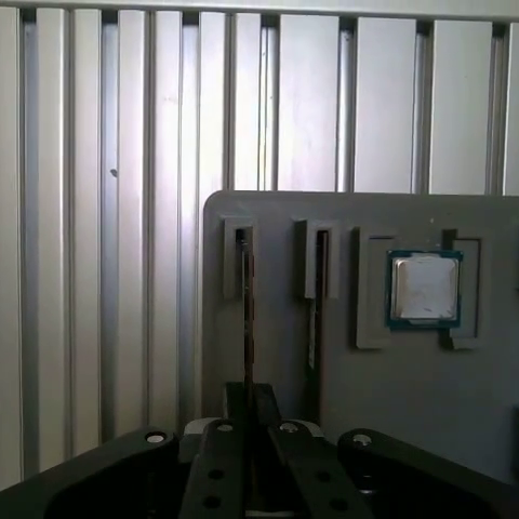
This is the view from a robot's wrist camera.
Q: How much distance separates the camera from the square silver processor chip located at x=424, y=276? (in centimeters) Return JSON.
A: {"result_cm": 19.8}
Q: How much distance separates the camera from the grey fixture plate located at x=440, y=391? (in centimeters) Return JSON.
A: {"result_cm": 21.4}
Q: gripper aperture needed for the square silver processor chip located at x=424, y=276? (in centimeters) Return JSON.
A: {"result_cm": 3.2}
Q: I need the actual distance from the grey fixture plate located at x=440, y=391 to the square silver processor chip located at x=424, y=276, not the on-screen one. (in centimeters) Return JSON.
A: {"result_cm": 6.3}
